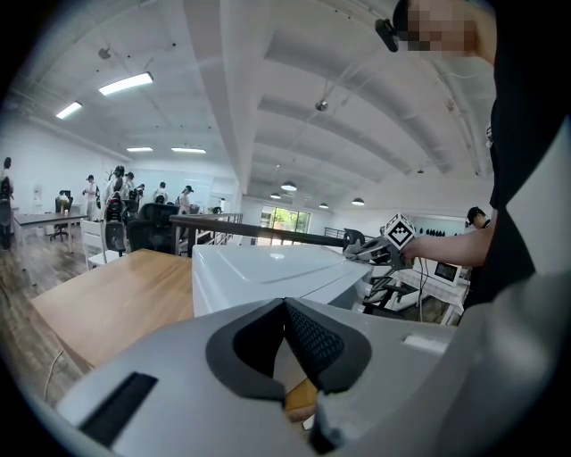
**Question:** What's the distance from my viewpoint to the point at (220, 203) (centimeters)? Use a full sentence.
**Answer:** The point at (220, 203) has a depth from the camera of 509.9 centimeters.

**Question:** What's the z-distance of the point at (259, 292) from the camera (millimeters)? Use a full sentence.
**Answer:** The depth of the point at (259, 292) is 163 millimeters.

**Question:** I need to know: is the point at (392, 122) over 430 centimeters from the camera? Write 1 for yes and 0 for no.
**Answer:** 0

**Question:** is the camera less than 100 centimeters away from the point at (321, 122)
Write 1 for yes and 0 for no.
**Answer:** 0

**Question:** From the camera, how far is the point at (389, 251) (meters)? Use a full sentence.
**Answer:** From where the picture was taken, the point at (389, 251) is about 0.340 meters away.

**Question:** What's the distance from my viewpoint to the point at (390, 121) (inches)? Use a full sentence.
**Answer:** The point at (390, 121) appears at a camera distance of 82.7 inches.

